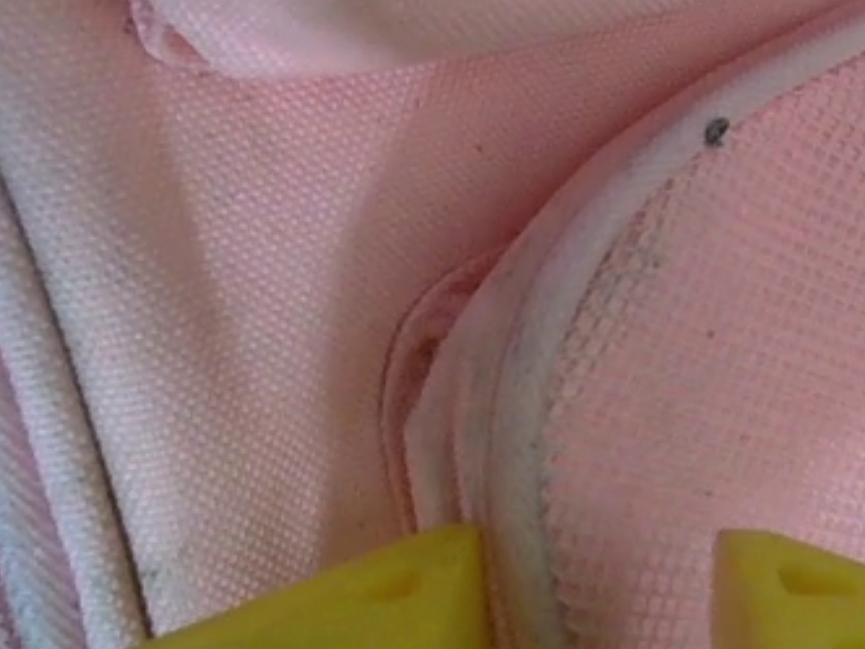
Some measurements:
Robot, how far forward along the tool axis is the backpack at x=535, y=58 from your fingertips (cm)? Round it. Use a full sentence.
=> Counting only the direction the gripper points, the backpack at x=535, y=58 is ahead of the jaw tips by 5 cm.
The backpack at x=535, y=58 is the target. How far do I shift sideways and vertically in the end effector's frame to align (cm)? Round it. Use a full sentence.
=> The in-plane displacement from the gripper axis to the backpack at x=535, y=58 amounts to 1 cm to the left and 3 cm up.
